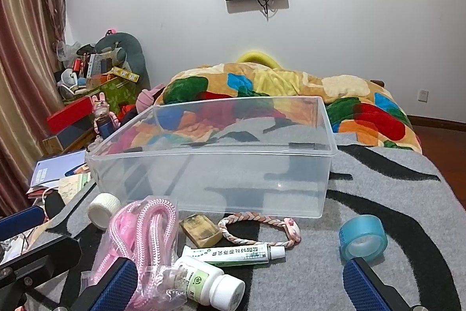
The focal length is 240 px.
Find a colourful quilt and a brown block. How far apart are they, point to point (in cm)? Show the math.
Colourful quilt: at (280, 82), depth ~ 81.3 cm
Brown block: at (201, 231), depth ~ 21.3 cm
Difference in the image plane ~ 47.0 cm
Depth difference = 81.3 - 21.3 = 60.0 cm
Straight-line distance = sqrt(difference in the image plane**2 + depth difference**2) = sqrt(47.0**2 + 60.0**2) = 76.2 cm
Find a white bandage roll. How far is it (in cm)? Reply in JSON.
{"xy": [104, 210], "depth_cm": 22.5}
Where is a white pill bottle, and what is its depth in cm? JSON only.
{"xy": [211, 283], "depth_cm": 15.0}
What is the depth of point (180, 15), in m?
1.384
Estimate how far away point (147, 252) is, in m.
0.173
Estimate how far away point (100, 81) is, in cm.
139.7
